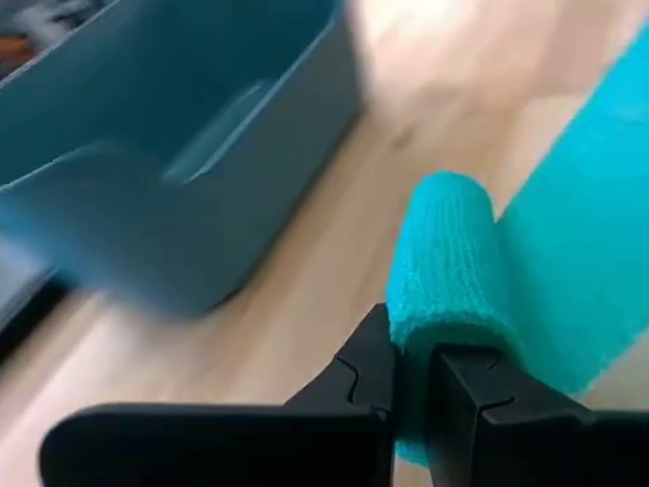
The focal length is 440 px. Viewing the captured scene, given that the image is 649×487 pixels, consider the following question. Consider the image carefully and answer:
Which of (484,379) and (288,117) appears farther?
(288,117)

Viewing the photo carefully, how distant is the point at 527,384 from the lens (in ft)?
0.205

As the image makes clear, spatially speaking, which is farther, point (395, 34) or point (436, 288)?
point (395, 34)

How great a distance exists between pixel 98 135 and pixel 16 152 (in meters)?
0.055

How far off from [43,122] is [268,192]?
18.0 centimetres

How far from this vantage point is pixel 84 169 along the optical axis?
0.171 metres

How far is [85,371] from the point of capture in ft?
0.881

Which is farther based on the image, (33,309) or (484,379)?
(33,309)

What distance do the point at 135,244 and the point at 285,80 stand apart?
117mm

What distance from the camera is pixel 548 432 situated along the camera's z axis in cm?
4.1

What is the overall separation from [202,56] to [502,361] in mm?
401

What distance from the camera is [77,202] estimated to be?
0.178m

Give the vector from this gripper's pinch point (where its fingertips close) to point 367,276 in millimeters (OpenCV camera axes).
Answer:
(4, -3, 120)

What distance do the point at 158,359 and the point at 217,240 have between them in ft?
0.258

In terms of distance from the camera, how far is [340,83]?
0.964 ft

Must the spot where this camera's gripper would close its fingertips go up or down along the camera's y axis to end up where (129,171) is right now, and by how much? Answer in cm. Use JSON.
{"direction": "up", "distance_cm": 4.9}

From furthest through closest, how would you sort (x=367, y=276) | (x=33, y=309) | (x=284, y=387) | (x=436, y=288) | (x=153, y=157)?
(x=153, y=157), (x=33, y=309), (x=367, y=276), (x=284, y=387), (x=436, y=288)

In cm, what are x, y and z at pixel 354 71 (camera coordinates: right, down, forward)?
(2.2, -12.1, 30.7)

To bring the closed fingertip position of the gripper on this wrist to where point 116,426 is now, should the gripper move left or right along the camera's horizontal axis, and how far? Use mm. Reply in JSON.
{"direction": "left", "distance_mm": 35}

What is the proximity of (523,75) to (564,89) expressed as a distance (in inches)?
1.36

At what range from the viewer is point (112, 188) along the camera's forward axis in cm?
18.1

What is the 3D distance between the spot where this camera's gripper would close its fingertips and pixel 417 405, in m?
0.027

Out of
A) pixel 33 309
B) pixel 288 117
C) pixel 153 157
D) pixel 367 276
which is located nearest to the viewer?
pixel 367 276

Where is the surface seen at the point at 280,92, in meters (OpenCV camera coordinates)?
(-0.023, -0.082, 0.242)

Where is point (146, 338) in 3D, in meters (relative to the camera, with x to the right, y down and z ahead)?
(-0.104, 0.056, 0.266)

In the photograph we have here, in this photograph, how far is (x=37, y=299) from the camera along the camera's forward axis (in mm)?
319

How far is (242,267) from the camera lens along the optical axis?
251 millimetres
